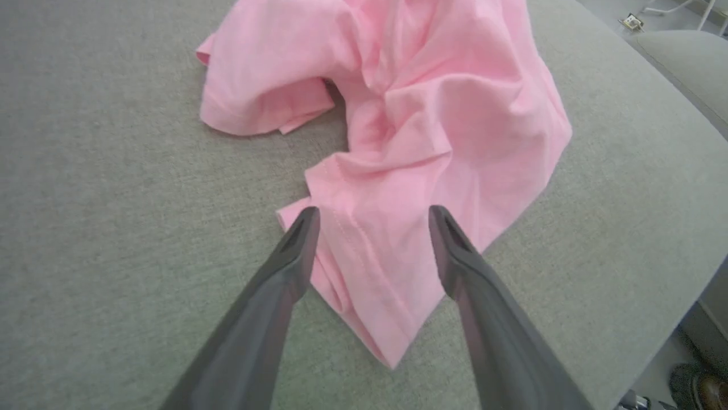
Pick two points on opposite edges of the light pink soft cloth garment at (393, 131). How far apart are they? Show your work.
Physical span ≈ 15.4 cm
Opposite edges: (309, 188), (532, 39)
Apparent span = √((532 - 309)² + (188 - 39)²) = 268 px
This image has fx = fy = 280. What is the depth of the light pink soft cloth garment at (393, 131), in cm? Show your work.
Distance = focal length × physical span / apparent span = 280 × 15.4 / 268 = 16.1 cm
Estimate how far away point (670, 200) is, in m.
0.231
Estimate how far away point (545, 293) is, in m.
0.166
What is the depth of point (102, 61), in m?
0.167
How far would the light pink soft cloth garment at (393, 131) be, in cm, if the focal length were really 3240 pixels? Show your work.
Distance = focal length × physical span / apparent span = 3240 × 15.4 / 268 = 186.2 cm
